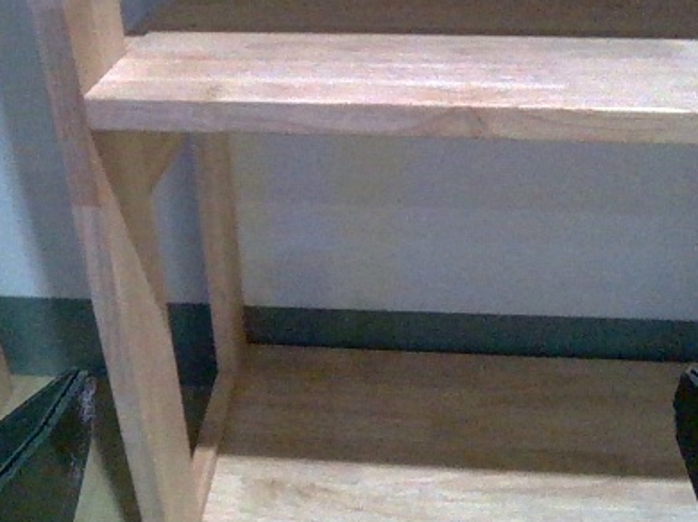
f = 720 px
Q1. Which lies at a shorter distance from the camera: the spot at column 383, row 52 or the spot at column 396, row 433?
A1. The spot at column 383, row 52.

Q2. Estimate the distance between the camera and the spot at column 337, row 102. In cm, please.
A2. 31.1 cm.

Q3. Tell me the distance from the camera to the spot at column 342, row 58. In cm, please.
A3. 36.0 cm.

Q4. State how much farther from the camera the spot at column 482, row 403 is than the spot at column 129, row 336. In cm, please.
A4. 32.6 cm.

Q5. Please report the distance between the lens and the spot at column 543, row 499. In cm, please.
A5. 62.9 cm.

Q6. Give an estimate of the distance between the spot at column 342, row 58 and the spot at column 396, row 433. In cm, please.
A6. 42.1 cm.

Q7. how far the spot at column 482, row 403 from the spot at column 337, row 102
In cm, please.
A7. 47.6 cm.

